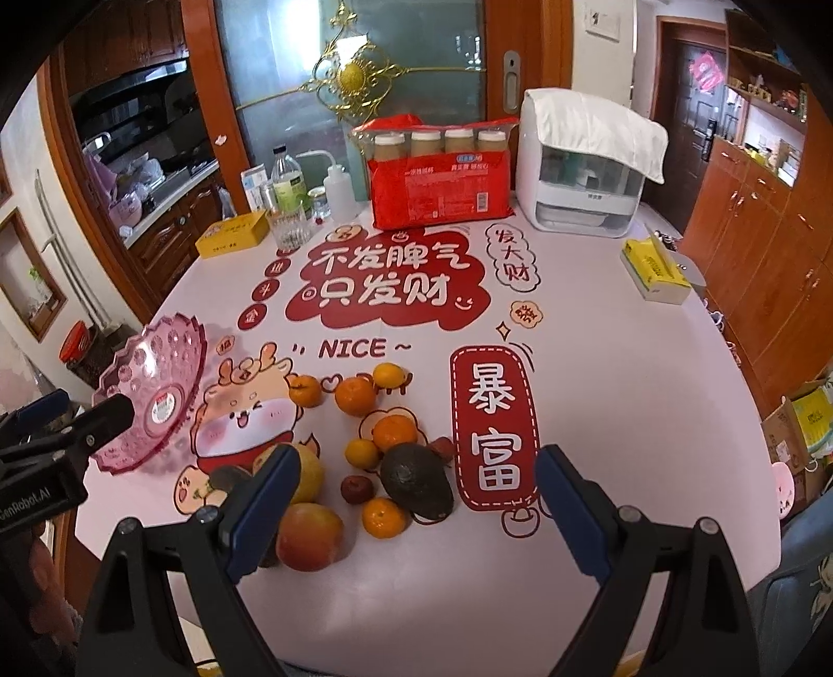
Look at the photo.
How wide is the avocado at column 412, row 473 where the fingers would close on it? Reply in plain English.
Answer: Best guess: 5.5 cm.
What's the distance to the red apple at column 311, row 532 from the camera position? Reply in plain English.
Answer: It's roughly 22.7 cm from the lens.
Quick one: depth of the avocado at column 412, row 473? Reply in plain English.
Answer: Close to 26.3 cm.
